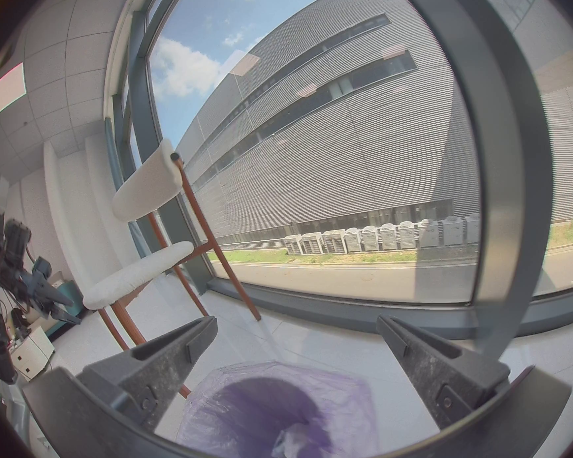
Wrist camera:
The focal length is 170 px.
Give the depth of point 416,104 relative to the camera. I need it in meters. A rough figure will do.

Roughly 0.25 m.

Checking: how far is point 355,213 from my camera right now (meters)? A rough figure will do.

0.44 m from the camera.

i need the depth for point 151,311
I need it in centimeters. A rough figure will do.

It's roughly 105 cm from the lens.

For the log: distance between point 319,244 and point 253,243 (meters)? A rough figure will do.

Estimated: 0.34 m.

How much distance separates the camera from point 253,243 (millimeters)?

Estimated at 764 mm.

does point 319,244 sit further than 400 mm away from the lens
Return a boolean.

true

